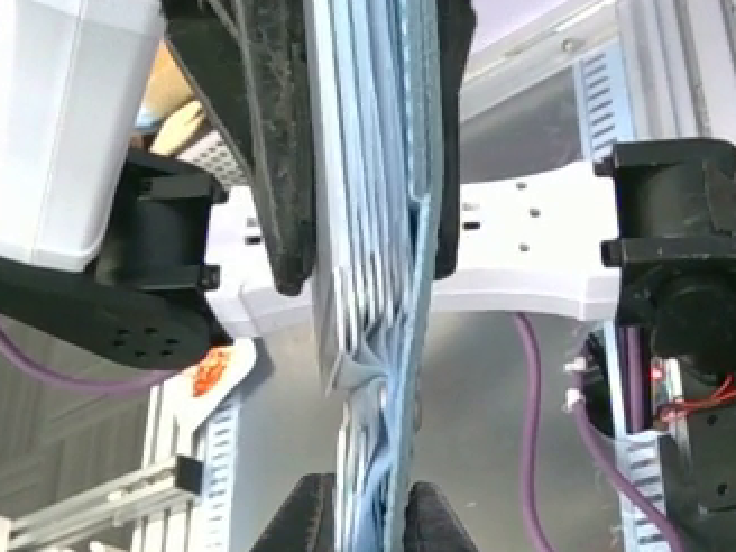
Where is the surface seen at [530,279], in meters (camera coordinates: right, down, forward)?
(0.074, 0.002, 0.443)

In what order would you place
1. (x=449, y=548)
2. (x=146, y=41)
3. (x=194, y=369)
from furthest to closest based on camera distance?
(x=194, y=369)
(x=146, y=41)
(x=449, y=548)

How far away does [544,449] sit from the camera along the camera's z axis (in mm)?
593

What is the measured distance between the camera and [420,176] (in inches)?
4.66

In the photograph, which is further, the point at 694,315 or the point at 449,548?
the point at 694,315

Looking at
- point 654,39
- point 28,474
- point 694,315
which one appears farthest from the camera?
point 28,474

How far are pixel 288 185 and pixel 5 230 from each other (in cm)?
30.7

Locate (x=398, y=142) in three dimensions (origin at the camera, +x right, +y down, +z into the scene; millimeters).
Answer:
(4, -16, 118)

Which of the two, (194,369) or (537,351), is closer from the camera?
(537,351)

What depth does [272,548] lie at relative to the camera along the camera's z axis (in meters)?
0.107

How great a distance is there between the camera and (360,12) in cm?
11.9

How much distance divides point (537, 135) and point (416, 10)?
0.617 m

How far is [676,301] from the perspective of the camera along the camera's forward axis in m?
0.434

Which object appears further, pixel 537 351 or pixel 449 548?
pixel 537 351

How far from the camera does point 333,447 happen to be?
704 millimetres

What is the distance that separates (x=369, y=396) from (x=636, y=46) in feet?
2.070

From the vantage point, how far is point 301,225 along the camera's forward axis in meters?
0.144

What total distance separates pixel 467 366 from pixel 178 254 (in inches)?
10.35

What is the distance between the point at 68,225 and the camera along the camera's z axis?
0.415 m

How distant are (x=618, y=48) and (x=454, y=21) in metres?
0.593

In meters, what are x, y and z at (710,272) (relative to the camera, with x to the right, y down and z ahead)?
(0.152, -0.001, 0.430)

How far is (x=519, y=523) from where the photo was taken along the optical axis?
58.1cm

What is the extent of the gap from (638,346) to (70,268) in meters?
0.324
